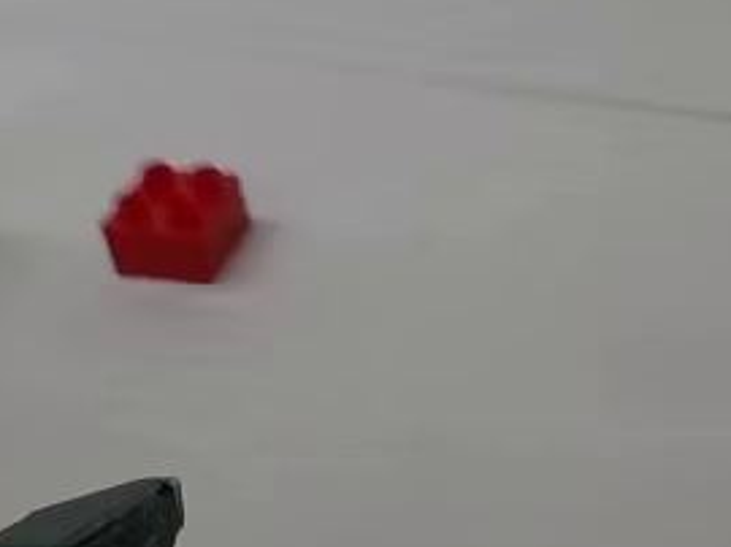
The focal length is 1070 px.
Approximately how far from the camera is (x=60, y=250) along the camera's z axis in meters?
0.329

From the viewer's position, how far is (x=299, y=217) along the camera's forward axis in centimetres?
32.6

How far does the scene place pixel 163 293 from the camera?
0.304 metres

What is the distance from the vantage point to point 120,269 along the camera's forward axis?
31.1 centimetres

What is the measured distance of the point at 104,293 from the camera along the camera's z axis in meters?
0.308

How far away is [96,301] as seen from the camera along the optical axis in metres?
0.306
